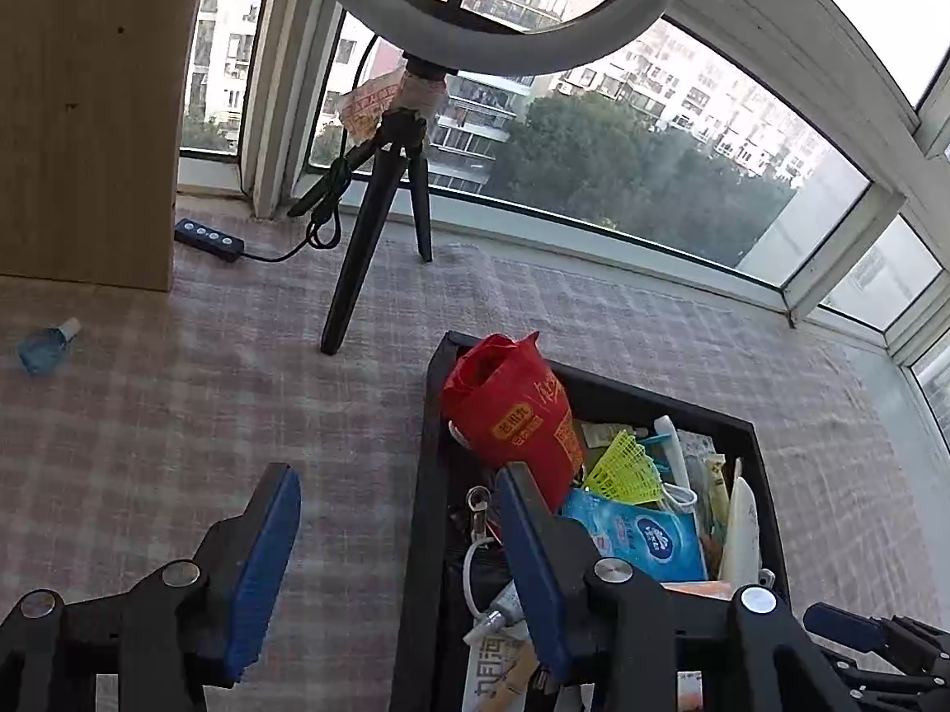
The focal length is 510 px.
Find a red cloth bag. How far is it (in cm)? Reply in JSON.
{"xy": [501, 394], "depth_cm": 31.1}
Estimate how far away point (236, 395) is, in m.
0.34
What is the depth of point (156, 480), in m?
0.29
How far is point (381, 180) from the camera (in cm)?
34.3
